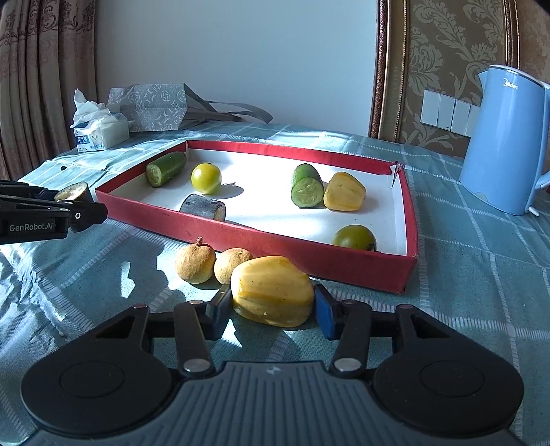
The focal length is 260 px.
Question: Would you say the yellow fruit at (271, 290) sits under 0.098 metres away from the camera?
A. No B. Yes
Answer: A

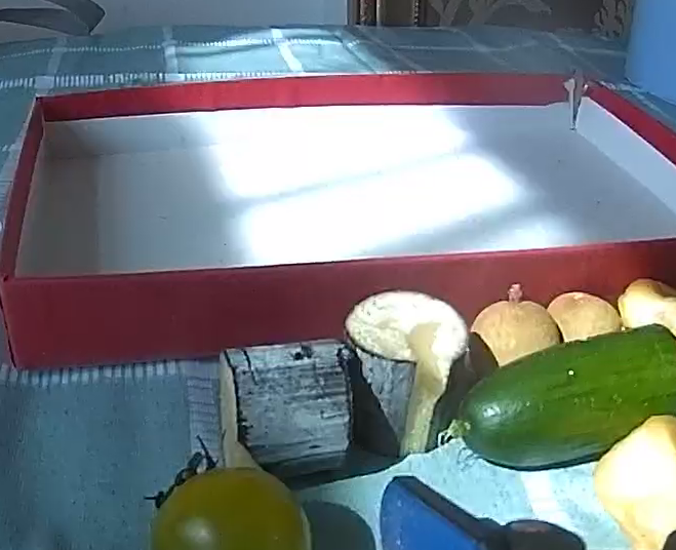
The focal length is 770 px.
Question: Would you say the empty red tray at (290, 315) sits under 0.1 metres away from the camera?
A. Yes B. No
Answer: B

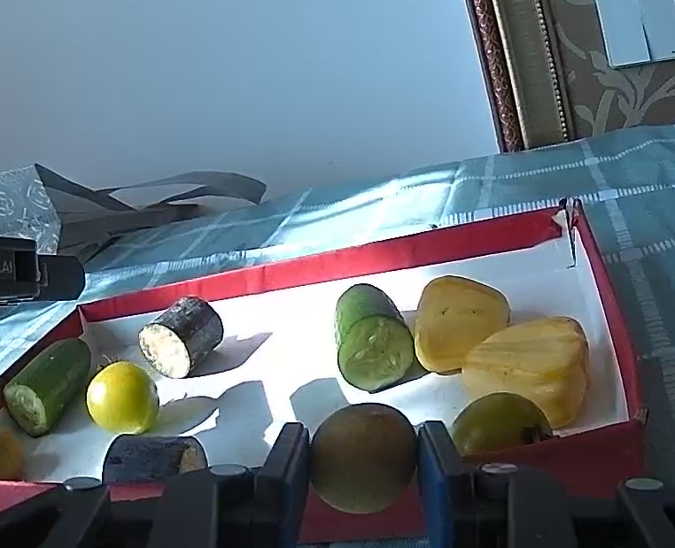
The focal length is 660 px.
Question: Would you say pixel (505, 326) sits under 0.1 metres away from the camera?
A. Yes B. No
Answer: B

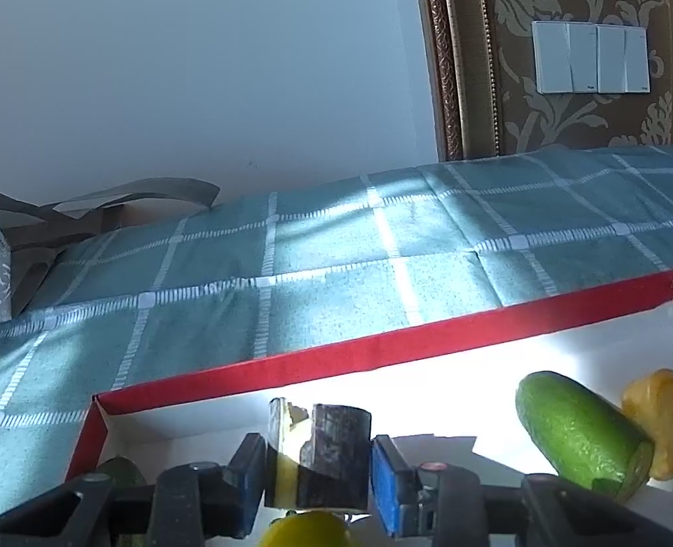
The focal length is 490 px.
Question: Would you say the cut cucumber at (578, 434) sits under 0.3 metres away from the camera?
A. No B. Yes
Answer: B

